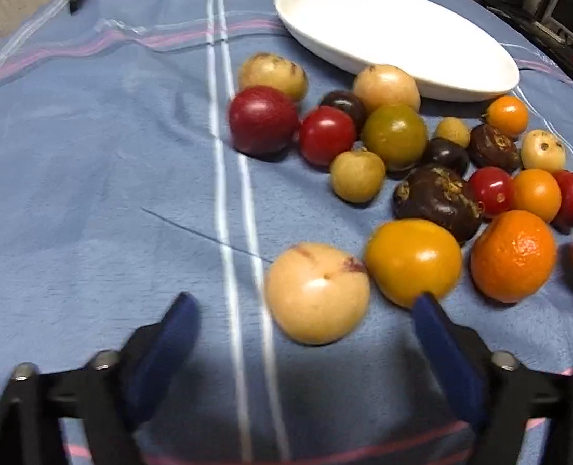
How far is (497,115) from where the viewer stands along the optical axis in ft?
0.650

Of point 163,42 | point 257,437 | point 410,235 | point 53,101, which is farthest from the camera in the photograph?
point 163,42

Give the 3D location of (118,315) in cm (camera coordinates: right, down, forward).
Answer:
(-7.2, 3.7, 12.1)

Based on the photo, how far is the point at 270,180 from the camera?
16.3 centimetres

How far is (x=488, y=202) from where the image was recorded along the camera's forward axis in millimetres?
149

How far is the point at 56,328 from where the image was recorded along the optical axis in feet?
0.373

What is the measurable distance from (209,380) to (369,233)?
3.92 inches

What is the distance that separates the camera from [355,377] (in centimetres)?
11.4

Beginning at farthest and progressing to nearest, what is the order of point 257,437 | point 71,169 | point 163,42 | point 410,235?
point 163,42 → point 71,169 → point 410,235 → point 257,437

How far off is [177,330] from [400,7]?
16.55 inches

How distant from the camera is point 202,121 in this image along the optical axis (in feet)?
0.604

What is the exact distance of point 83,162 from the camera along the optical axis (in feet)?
0.545

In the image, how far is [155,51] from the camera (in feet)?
0.784

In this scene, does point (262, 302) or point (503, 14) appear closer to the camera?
point (262, 302)

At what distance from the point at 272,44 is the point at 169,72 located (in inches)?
3.87

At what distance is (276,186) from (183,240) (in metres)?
0.054

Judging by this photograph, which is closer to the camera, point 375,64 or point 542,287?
point 542,287

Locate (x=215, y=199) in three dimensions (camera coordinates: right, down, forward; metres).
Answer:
(-0.036, -0.016, 0.156)

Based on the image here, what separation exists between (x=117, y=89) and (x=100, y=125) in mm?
35

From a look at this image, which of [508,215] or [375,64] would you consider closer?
[508,215]

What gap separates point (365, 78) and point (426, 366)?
6.42 inches

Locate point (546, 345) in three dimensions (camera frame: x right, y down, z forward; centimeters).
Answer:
(13.1, 6.2, 11.5)

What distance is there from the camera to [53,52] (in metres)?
0.237
